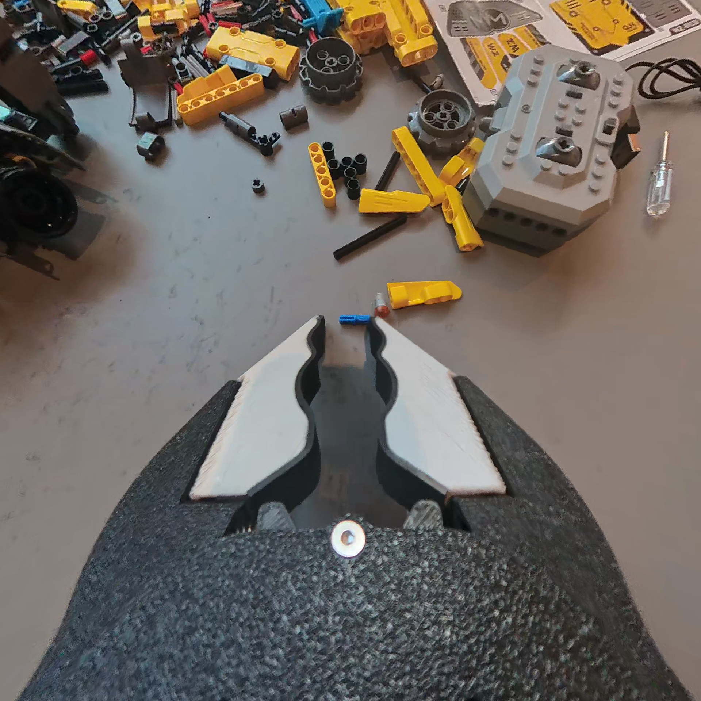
Q: I want to know how far pixel x=429, y=175 is from the camera. Tell me briefly.
A: It's about 6.6 inches away.
Q: Work out how far pixel x=625, y=161 is from the camera's viewpoint. Tell me briefly.
A: 6.6 inches or so.
Q: what depth is pixel x=12, y=606 at
Tell me briefly.
A: Looks like 4.9 inches.
Q: Pixel x=549, y=256 is how far from the camera? Tell me briefly.
A: 6.5 inches from the camera.
Q: Check: pixel x=543, y=67 nearer than 2.4 inches to camera? (Y/N)
A: N.
Q: depth of pixel x=297, y=158
Tell me briefly.
A: The depth is 7.1 inches.
Q: Looking at this photo, what's the depth of pixel x=61, y=356? Tell me briefly.
A: The depth is 5.9 inches.
